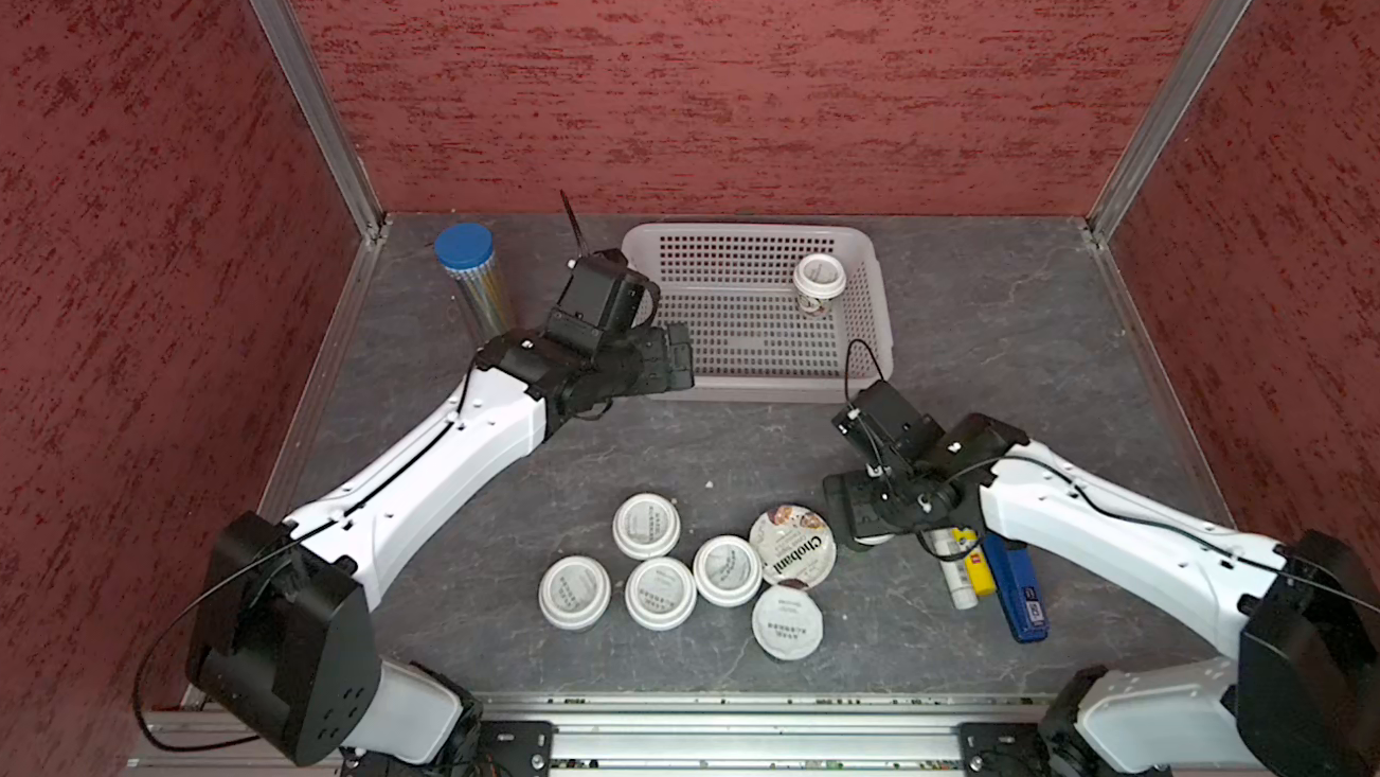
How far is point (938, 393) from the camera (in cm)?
104.0
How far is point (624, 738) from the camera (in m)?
0.784
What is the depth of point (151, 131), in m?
0.776
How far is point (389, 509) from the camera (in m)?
0.467
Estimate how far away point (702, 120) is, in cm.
112.6
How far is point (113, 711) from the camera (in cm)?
73.6
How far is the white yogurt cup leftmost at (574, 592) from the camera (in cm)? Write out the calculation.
Edges: (540, 575), (609, 610)
Physical size ≈ 8.1 cm
Size in the image = √((609 - 540)² + (610 - 575)²) = 77 px
Focal length ≈ 770 px
Distance from the camera = focal length × physical size / size in the image = 770 × 8.1 / 77 = 81.0 cm
